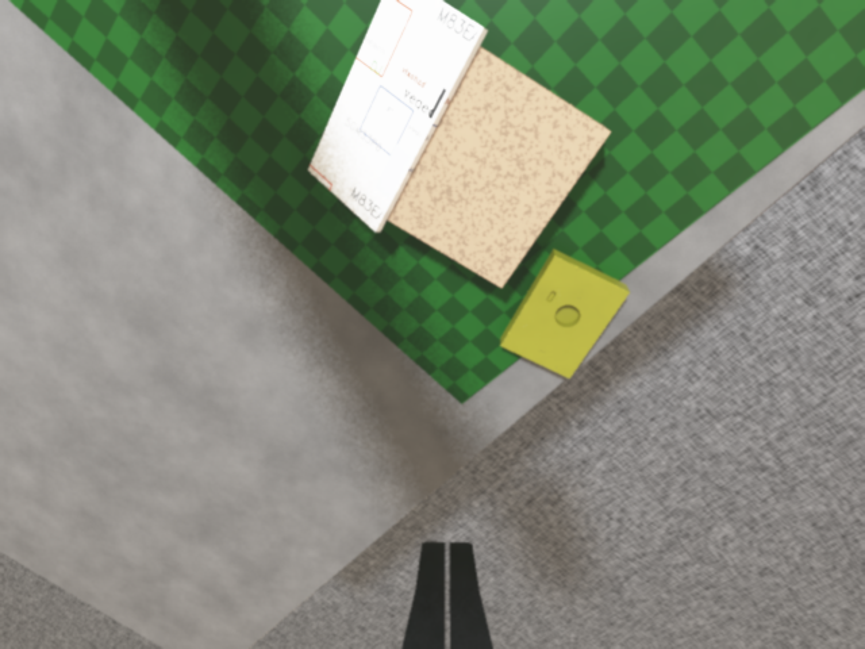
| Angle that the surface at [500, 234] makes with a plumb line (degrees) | 90 |
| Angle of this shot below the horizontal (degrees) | 63 |
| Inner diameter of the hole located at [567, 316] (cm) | 1.9 |
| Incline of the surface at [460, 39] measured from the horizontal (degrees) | 29 |
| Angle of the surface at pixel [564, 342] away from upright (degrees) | 90 |
